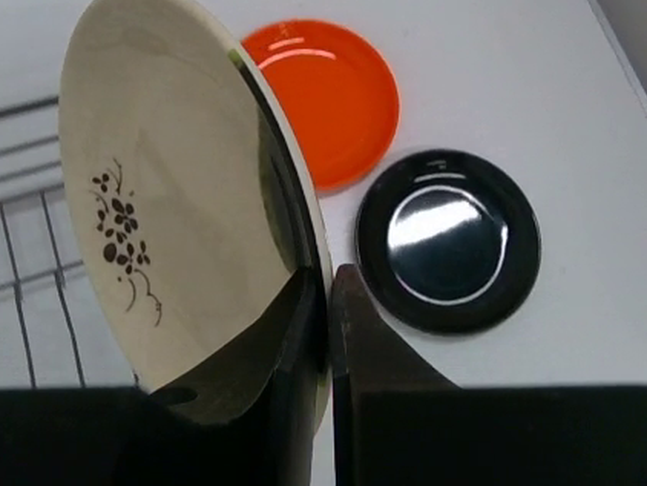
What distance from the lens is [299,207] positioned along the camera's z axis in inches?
5.48

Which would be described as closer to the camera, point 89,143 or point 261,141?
point 261,141

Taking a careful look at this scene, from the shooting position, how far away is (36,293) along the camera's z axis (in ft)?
1.487

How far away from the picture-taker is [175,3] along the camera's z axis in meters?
0.142

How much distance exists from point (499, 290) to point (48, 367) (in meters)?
0.340

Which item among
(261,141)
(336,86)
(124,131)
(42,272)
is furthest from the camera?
(336,86)

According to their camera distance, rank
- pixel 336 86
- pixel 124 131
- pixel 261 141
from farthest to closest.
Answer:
pixel 336 86, pixel 124 131, pixel 261 141

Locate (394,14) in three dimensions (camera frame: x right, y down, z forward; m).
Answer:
(0.064, -0.206, 0.533)

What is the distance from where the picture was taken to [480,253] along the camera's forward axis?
0.487 meters

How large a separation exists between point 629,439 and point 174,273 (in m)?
0.176

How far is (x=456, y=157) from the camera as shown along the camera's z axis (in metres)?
0.494

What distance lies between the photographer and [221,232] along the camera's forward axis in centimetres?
17.6

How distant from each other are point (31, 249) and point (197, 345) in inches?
12.45

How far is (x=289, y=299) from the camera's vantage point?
11.8 cm

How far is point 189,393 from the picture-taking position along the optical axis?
76 mm

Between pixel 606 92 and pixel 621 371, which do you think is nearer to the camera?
pixel 621 371

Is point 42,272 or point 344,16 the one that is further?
point 344,16

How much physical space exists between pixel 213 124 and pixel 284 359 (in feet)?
0.293

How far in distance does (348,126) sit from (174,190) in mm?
334

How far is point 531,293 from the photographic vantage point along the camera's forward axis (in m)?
0.490

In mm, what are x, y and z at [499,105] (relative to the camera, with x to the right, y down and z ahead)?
(156, -122, 524)

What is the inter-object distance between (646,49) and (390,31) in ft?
0.834

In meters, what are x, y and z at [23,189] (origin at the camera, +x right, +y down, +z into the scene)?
(-0.228, -0.041, 0.467)
